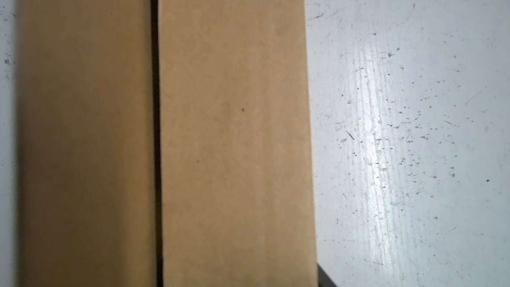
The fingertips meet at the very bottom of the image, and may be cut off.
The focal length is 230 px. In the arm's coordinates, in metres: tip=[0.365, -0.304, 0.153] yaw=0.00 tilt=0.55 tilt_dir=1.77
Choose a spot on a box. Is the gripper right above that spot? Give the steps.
Box: pixel (232, 154)
Where the gripper would land: (246, 204)
Error right in the picture ≈ 0.004 m
Error up in the picture ≈ 0.046 m
Picture right, in the arm's axes = (cos(yaw), sin(yaw)) = (cos(0.00), sin(0.00)) = (1.000, 0.000)
Picture up, in the arm's axes = (-sin(yaw), cos(yaw)) = (0.000, 1.000)
Move = error right × picture right + error up × picture up = 0.004 × (1.000, 0.000) + 0.046 × (0.000, 1.000) = (0.004, 0.046) m
Target = tip + move = (0.365, -0.304) + (0.004, 0.046) = (0.369, -0.258) m
Length of the move = √(0.004² + 0.046²) = 0.046 m
Lined up (within 0.02 m)? 0.046 ≥ 0.02, so no
